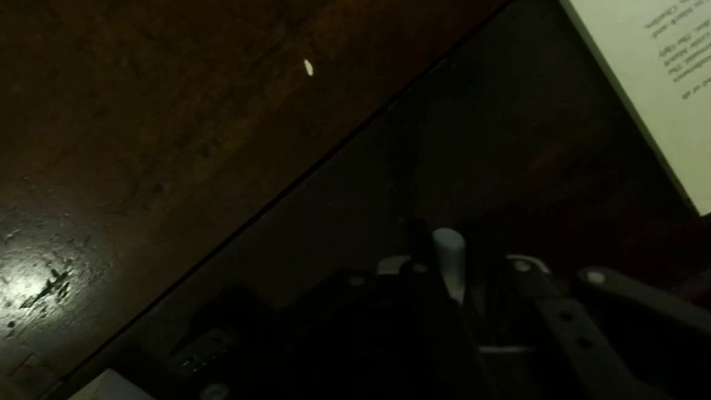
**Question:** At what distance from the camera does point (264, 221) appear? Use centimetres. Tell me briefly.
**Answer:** Point (264, 221) is at a depth of 29 cm.

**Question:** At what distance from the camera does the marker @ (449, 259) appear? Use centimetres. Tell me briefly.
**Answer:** The marker @ (449, 259) is at a depth of 16 cm.

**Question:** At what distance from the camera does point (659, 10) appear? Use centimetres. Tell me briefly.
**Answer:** Point (659, 10) is at a depth of 20 cm.

